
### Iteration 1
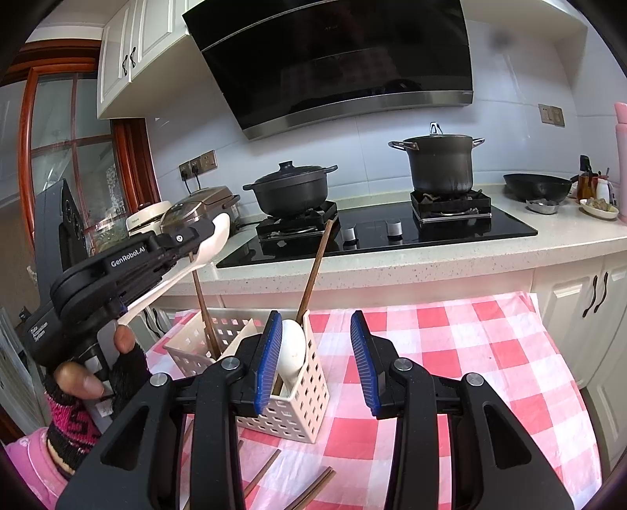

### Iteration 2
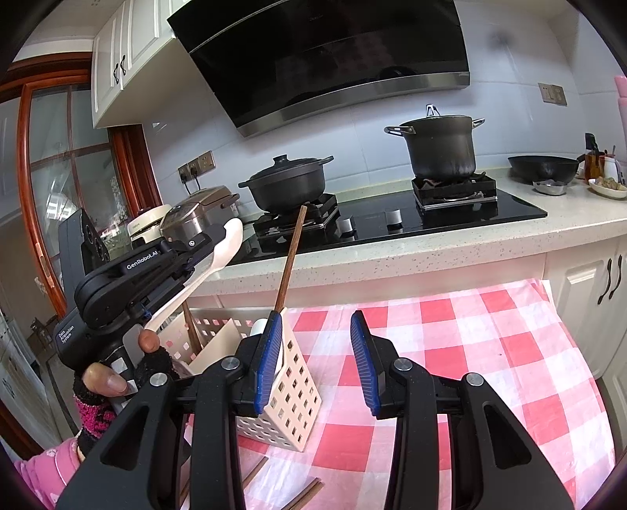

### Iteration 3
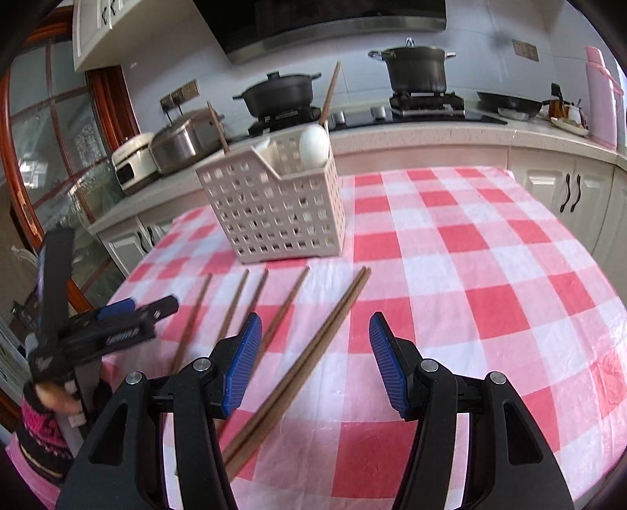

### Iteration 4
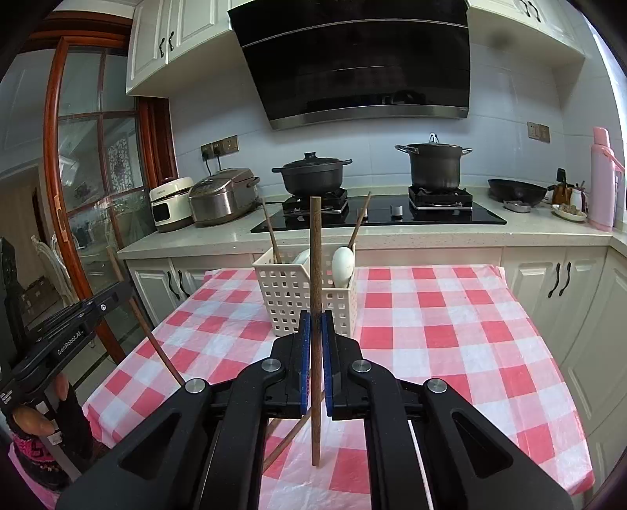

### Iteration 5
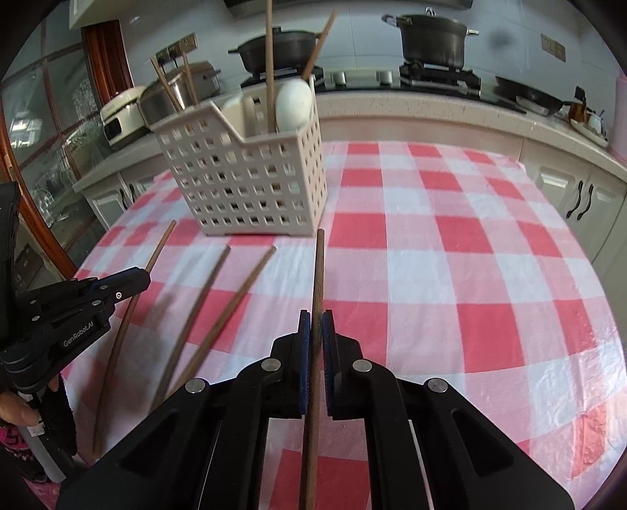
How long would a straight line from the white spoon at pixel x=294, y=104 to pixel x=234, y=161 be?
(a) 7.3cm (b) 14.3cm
a
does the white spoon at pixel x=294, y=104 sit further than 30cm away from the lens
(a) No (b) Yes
a
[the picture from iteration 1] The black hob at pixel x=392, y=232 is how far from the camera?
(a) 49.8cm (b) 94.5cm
a
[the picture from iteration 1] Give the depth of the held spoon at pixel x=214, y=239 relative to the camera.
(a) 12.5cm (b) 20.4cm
b
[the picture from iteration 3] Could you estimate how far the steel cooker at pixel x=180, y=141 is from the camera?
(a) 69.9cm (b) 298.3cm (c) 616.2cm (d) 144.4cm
a
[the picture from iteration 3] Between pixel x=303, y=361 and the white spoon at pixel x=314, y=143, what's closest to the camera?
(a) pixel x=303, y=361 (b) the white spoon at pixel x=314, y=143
a
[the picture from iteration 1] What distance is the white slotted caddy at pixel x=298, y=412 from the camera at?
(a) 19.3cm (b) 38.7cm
a
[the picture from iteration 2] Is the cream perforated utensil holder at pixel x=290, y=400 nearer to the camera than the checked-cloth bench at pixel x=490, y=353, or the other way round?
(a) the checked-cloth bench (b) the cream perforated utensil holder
b
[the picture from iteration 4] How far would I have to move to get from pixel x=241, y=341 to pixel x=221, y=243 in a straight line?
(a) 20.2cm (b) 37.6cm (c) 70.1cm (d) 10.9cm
b
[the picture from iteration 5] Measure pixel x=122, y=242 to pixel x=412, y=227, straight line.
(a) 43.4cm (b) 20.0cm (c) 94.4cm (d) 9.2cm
a
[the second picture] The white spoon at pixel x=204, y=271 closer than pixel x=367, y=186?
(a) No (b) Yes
b
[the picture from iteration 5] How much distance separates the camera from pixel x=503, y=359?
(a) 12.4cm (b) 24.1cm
a
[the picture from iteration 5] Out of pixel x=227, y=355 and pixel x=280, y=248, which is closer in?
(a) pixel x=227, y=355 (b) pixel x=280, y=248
a
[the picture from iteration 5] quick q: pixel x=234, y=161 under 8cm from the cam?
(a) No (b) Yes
a
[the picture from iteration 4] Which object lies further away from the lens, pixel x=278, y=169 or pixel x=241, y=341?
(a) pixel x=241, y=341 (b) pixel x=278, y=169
b
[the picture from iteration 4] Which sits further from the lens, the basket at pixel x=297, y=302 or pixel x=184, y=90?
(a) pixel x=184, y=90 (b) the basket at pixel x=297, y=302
a
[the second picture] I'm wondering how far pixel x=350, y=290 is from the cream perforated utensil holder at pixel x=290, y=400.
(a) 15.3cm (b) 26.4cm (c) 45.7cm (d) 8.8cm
b
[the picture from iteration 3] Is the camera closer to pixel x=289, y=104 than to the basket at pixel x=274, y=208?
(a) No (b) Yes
a
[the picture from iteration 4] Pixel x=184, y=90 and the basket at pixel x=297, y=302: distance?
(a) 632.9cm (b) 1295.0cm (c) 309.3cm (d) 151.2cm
d
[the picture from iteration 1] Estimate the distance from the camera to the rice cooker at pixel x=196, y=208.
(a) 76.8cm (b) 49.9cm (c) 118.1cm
a
